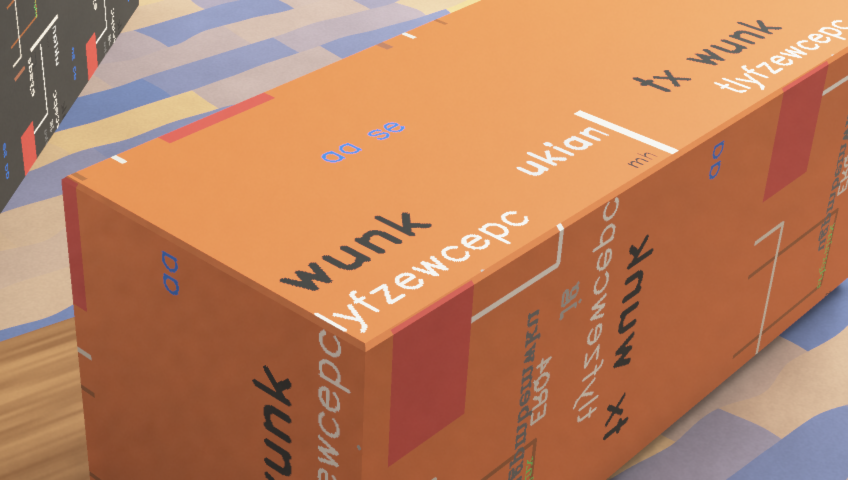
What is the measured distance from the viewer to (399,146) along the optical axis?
0.273 metres

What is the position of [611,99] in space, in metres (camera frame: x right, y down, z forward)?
(0.037, -0.028, 0.294)

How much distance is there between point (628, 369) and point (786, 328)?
0.078 m

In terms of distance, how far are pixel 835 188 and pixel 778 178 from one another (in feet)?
0.117

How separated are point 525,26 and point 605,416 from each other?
3.43 inches

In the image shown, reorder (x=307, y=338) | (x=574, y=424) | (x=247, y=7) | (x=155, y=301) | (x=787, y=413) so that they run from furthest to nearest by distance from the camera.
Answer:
(x=247, y=7)
(x=787, y=413)
(x=574, y=424)
(x=155, y=301)
(x=307, y=338)

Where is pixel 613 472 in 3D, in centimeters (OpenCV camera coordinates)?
(4.0, 4.9, 31.0)

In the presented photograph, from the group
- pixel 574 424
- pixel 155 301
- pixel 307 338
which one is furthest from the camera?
pixel 574 424

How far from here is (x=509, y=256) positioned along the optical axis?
0.798 feet

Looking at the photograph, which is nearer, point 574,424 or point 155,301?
point 155,301

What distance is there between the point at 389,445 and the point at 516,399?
0.036m

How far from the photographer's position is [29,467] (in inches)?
11.98

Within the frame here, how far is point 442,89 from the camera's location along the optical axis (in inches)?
11.58

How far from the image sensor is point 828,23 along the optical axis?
33.1 centimetres

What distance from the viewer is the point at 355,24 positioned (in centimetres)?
50.7

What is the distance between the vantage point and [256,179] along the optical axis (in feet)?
0.854

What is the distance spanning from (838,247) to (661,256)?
95 mm

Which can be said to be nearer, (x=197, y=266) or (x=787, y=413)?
(x=197, y=266)

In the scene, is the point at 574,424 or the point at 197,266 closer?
the point at 197,266

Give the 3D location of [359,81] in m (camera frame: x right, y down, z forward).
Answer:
(-0.013, -0.032, 0.296)

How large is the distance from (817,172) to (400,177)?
0.382ft

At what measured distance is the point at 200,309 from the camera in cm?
24.5

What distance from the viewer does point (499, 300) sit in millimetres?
245
